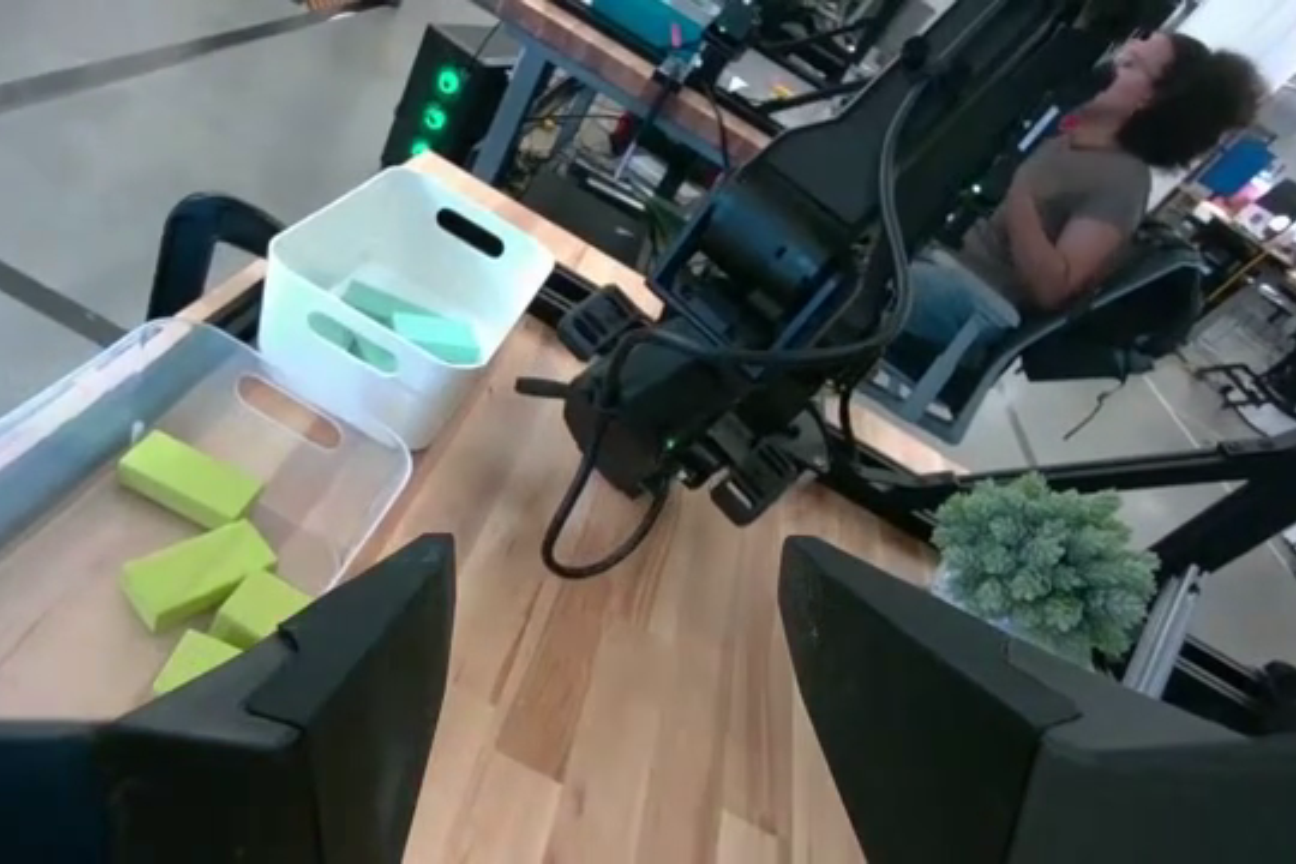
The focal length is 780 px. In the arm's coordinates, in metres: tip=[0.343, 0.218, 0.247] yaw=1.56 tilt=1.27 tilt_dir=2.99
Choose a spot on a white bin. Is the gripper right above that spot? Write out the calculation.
White bin: at (308, 303)
Going straight down, the gripper lands: below the image
Offset right in the image ≈ -0.084 m
Offset up in the image ≈ 0.306 m
Image right, in the arm's axes = (cos(yaw), sin(yaw)) = (cos(1.56), sin(1.56)) = (0.011, 1.000)
Image up, in the arm's axes = (-sin(yaw), cos(yaw)) = (-1.000, 0.011)
Move = offset right × image right + offset up × image up = -0.084 × (0.011, 1.000) + 0.306 × (-1.000, 0.011) = (-0.307, -0.081) m
Goal = tip + move = (0.343, 0.218) + (-0.307, -0.081) = (0.036, 0.137) m
Distance to move = √((-0.307)² + (-0.081)²) = 0.318 m
Lined up (within 0.02 m)? 0.318 ≥ 0.02, so no
